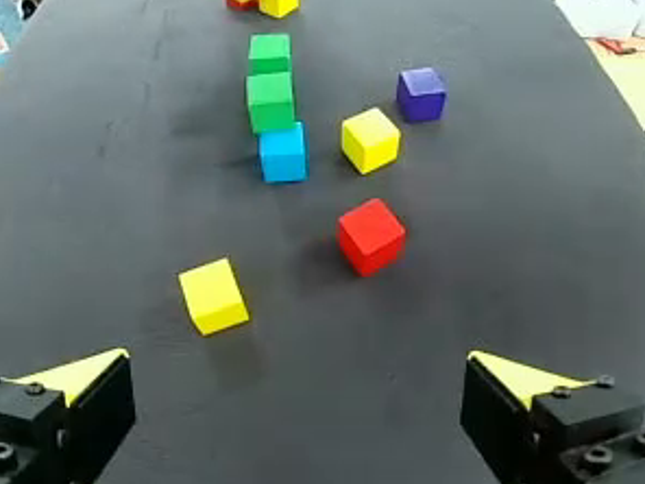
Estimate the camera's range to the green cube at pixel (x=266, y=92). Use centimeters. 30.5 centimeters
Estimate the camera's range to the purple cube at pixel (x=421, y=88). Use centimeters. 34.1 centimeters
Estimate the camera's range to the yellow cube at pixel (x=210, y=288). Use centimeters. 25.4 centimeters
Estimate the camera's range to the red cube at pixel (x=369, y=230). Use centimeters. 27.0 centimeters
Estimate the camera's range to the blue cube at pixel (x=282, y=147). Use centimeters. 31.2 centimeters
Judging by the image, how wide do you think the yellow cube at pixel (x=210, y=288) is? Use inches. 1.2 inches
